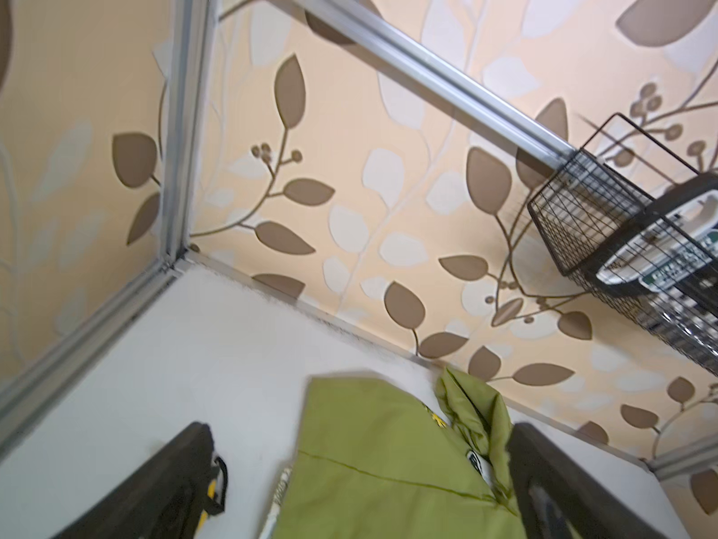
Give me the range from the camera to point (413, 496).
Point (413, 496) sits about 39.6 centimeters away.
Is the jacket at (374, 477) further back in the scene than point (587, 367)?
no
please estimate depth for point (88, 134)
It's about 31.2 centimeters away.
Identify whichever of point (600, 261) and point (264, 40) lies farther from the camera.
point (264, 40)
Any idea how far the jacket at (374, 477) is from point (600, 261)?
That's roughly 36.3 centimeters.
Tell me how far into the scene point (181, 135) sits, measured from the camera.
About 43.9 centimeters.
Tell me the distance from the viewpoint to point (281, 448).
Roughly 39.7 centimeters.
